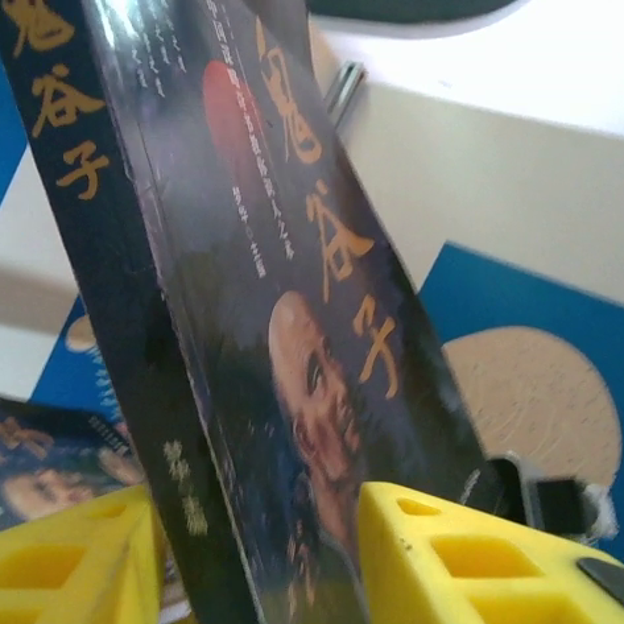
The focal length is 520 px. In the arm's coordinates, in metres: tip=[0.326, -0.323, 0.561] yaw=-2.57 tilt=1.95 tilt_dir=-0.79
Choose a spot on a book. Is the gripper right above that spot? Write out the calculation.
Book: at (210, 323)
Going straight down, the gripper lands at: (262, 509)
Gap right in the picture ≈ -0.022 m
Gap up in the picture ≈ -0.003 m
Picture right, in the arm's axes = (cos(yaw), sin(yaw)) = (cos(-2.57), sin(-2.57)) = (-0.841, -0.541)
Picture up, in the arm's axes = (-sin(yaw), cos(yaw)) = (0.541, -0.841)
Move = gap right × picture right + gap up × picture up = -0.022 × (-0.841, -0.541) + (-0.003) × (0.541, -0.841) = (0.017, 0.014) m
Goal = tip + move = (0.326, -0.323) + (0.017, 0.014) = (0.343, -0.309) m
Length of the move = √(0.017² + 0.014²) = 0.022 m
Lined up (within 0.02 m)? 0.022 ≥ 0.02, so no
